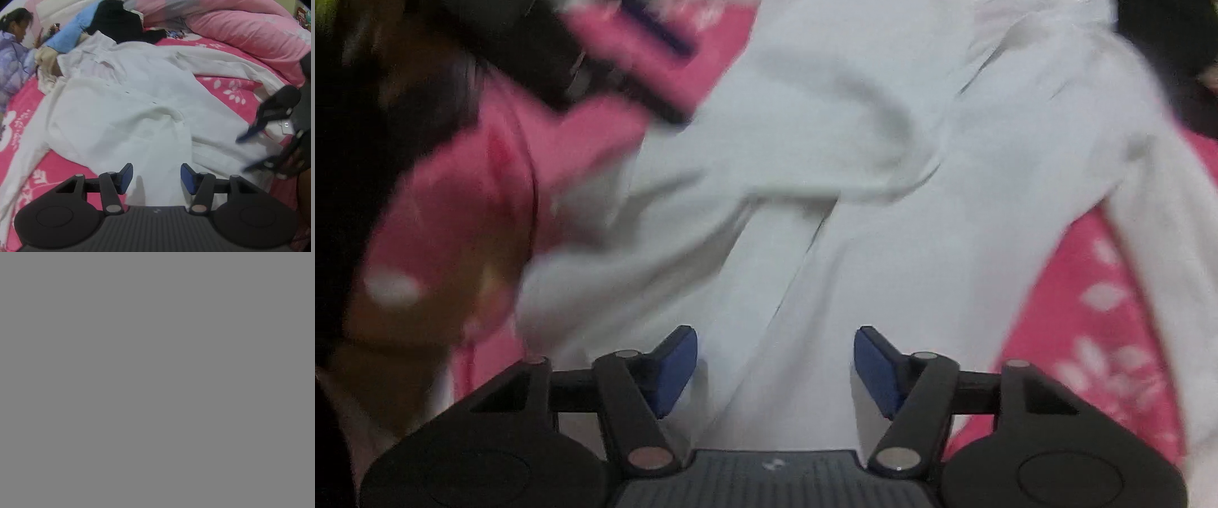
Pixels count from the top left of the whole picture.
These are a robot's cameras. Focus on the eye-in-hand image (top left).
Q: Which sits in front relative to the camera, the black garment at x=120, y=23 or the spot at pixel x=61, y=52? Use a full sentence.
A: In the comparison between the black garment at x=120, y=23 and the spot at pixel x=61, y=52, the closer to the camera is the spot at pixel x=61, y=52.
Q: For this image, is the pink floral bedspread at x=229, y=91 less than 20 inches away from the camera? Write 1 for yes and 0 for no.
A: 1
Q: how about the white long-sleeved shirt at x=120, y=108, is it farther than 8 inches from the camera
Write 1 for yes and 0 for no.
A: 1
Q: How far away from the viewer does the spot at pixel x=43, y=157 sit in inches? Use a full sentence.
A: Relative to the camera, the spot at pixel x=43, y=157 sits at a depth of 9.6 inches.
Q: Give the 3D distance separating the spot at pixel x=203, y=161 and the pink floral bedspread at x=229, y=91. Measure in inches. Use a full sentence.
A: The Euclidean distance from the spot at pixel x=203, y=161 to the pink floral bedspread at x=229, y=91 measures 7.8 inches.
